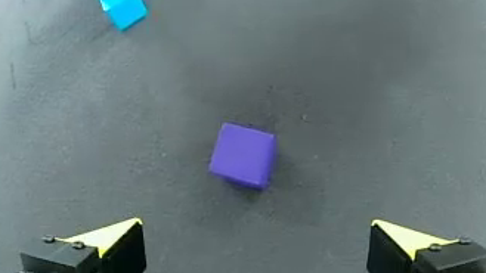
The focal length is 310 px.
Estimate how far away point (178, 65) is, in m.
0.23
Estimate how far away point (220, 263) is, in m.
0.18
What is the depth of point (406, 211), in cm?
17.7
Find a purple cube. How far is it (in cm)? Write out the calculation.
Position in the image: (244, 154)
Edges: (215, 148), (273, 164)
Size in the image = √((273 - 215)² + (164 - 148)²) = 60 px
True size ≈ 3.4 cm
Distance from the camera = focal length × true size / size in the image = 310 × 3.4 / 60 = 17.6 cm
